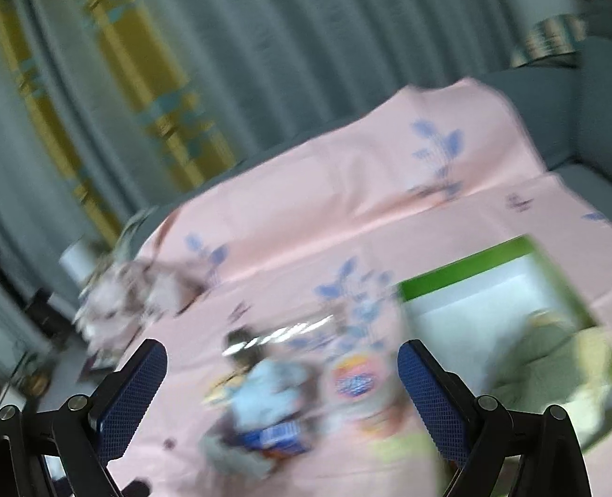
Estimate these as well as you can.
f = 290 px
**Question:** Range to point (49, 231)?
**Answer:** 106 centimetres.

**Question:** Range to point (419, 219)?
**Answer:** 55 centimetres.

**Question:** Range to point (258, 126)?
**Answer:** 97 centimetres.

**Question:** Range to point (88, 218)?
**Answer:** 108 centimetres.

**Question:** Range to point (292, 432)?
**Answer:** 26 centimetres.

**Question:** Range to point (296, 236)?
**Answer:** 65 centimetres.

